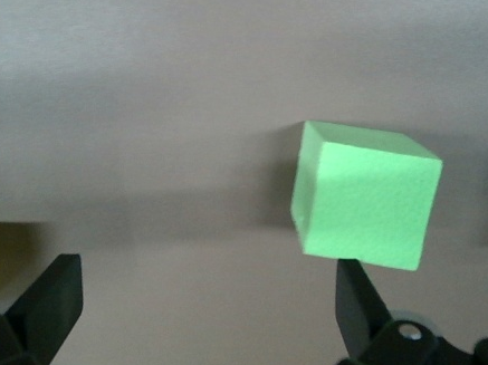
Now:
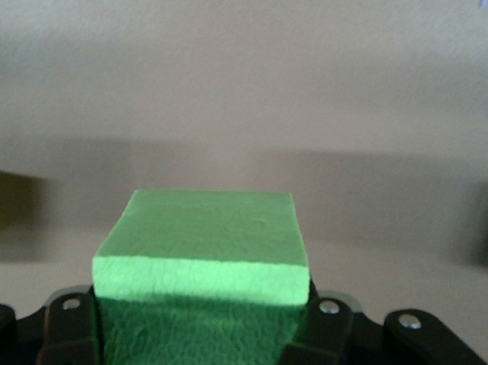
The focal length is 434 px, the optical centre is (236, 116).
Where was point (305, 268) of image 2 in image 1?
moved
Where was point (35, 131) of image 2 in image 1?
[22, 175]
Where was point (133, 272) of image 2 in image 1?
moved
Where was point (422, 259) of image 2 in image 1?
[451, 246]
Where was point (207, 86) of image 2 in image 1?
[190, 99]
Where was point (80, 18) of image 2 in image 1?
[48, 51]
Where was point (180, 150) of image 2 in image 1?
[174, 170]
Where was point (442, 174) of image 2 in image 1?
[457, 152]
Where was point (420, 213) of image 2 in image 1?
[440, 197]
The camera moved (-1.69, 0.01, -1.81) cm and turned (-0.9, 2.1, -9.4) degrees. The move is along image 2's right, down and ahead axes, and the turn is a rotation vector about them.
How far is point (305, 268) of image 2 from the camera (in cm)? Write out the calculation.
Match in image 1: it moved, so can't triangulate
Depth ≈ 11.7 cm
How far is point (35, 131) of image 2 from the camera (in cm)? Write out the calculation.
Match in image 1: (22, 175)
Lens distortion: small
Without the rotation = (22, 175) rotated by (0.9, -2.1, 9.4) degrees = (-4, 132)
Parallax in x = -4 - 35 = -39 px
Pixels from centre = -4 - 236 = -240 px
Depth = (focal length × move right - pixels from centre × move ahead) / parallax = (434 × (-1.69) - (-240) × (-1.81)) / (-39) = (-733.46 - 434.4) / (-39) = -1167.86 / (-39) = 29.9 cm
